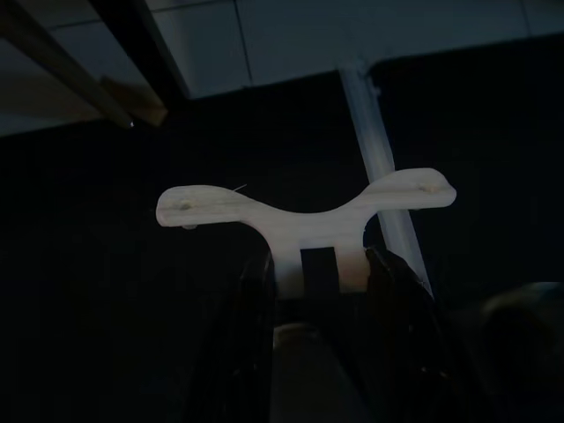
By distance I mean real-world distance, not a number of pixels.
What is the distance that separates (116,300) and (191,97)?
379 mm

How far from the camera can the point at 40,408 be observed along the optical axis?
1.861 ft

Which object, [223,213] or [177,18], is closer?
[223,213]

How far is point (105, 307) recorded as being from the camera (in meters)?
0.596

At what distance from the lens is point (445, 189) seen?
0.117m

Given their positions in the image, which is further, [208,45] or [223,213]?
[208,45]

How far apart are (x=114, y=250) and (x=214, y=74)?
14.39 inches

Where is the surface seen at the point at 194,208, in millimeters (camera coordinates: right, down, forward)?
(-29, -1, 113)

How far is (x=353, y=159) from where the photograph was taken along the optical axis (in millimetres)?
665

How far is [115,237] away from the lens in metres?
0.614

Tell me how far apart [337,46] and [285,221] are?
26.85 inches

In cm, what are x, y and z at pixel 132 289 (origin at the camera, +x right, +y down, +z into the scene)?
(-25.9, 13.2, 60.3)

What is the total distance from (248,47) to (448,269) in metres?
0.553

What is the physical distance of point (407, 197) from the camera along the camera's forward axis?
0.377 feet

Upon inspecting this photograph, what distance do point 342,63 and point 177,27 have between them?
1.063 ft

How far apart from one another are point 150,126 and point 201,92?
112 mm

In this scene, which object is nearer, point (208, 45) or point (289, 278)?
point (289, 278)

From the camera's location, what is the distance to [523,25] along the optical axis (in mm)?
757

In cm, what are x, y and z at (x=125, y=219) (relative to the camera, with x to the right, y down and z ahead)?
(-27.8, 1.5, 61.9)

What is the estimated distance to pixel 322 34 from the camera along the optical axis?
702mm

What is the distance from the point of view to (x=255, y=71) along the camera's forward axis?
26.77 inches
